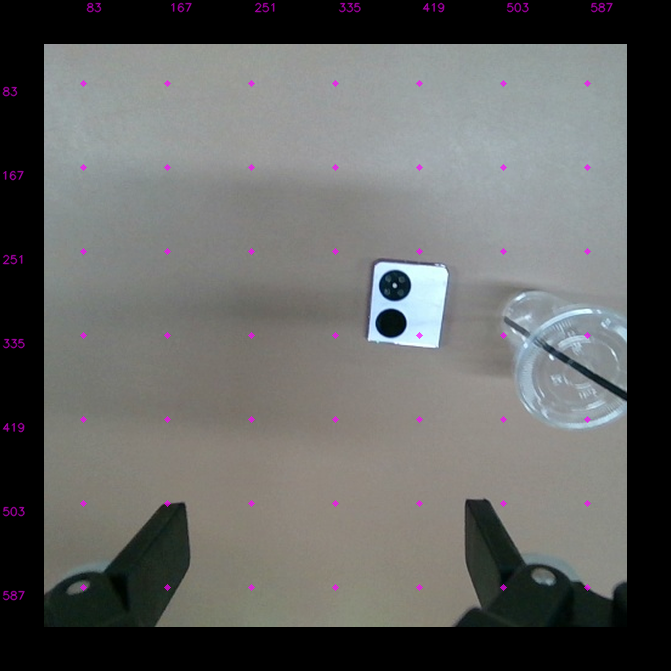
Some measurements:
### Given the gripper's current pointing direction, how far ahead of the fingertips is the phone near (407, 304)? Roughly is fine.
330 millimeters

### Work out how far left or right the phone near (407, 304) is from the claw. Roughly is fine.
Right by 65 millimeters

